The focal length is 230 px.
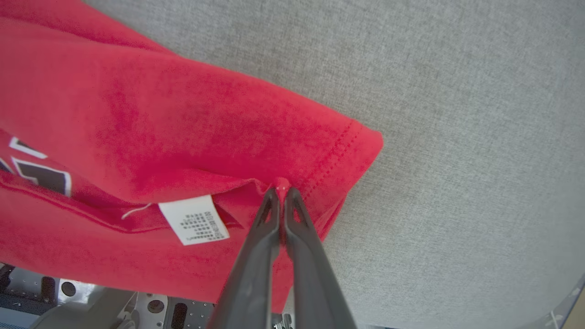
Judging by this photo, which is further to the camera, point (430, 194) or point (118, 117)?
point (430, 194)

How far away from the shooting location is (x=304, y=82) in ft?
0.371

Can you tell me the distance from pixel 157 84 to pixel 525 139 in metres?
0.216

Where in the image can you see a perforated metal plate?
[151,311]

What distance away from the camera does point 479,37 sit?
12.1 cm

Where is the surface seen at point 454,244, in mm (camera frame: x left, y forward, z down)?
(-115, 157, 58)

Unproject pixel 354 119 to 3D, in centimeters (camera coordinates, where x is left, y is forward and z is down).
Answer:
(-3.1, 11.3, -2.2)

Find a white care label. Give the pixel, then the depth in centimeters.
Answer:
(194, 220), 10.8 centimeters

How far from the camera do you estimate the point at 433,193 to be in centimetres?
14.2

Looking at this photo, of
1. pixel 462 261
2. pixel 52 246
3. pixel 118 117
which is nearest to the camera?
pixel 118 117

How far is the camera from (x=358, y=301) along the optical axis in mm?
165

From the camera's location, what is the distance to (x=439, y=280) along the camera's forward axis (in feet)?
0.548

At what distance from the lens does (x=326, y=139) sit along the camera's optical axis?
112mm

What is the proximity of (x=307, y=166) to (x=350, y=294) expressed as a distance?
11.1 centimetres

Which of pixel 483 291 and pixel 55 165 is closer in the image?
pixel 55 165

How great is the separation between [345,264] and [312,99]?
11.1 cm

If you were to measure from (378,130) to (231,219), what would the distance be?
0.093 metres

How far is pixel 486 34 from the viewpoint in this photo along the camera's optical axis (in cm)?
12.2

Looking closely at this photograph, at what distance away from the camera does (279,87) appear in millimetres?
104
